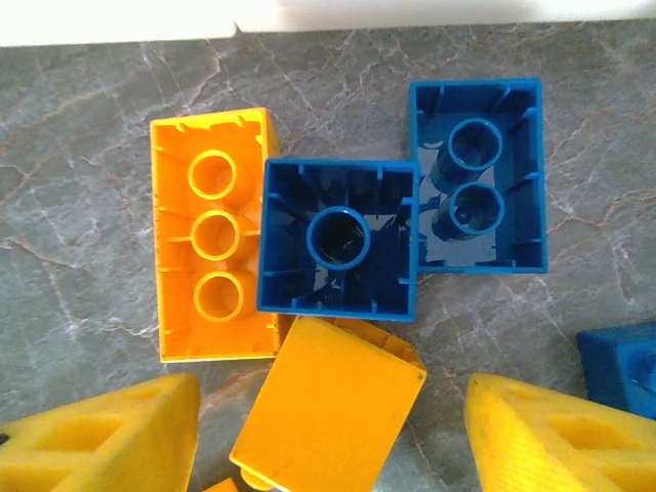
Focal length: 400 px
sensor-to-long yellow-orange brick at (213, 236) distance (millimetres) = 110
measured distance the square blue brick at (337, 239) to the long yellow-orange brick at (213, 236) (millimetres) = 34
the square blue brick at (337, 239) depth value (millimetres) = 107
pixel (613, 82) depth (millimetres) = 117
